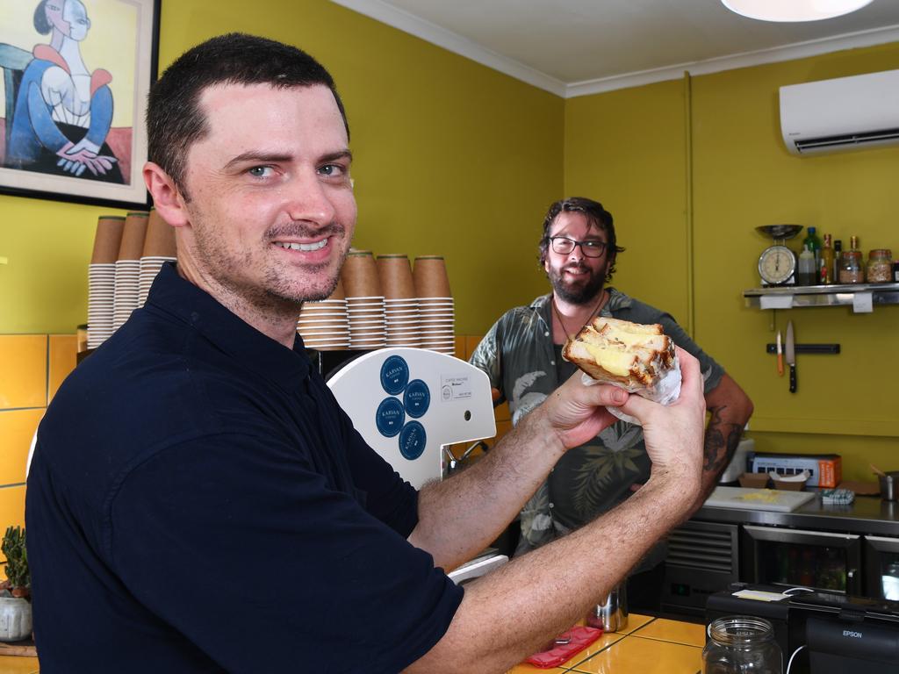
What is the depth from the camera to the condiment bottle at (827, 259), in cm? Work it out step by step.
Edge pixels: (826, 233), (826, 284)
True size across the line of sight ≈ 22.5 cm
Apparent size = 284 - 233 = 51 px
Focal length ≈ 870 px
Depth = focal length · true size / apparent size = 870 · 22.5 / 51 = 383.8 cm
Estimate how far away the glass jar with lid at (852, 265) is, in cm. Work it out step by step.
Edge pixels: (851, 250), (851, 284)
True size across the line of sight ≈ 14.5 cm
Apparent size = 284 - 250 = 34 px
Depth = focal length · true size / apparent size = 870 · 14.5 / 34 = 371.0 cm
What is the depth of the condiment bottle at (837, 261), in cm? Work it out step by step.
Edge pixels: (837, 239), (837, 283)
True size across the line of sight ≈ 19.4 cm
Apparent size = 283 - 239 = 44 px
Depth = focal length · true size / apparent size = 870 · 19.4 / 44 = 383.6 cm
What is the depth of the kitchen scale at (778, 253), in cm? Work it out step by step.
Edge pixels: (778, 224), (778, 285)
True size across the line of sight ≈ 27.6 cm
Apparent size = 285 - 224 = 61 px
Depth = focal length · true size / apparent size = 870 · 27.6 / 61 = 393.6 cm
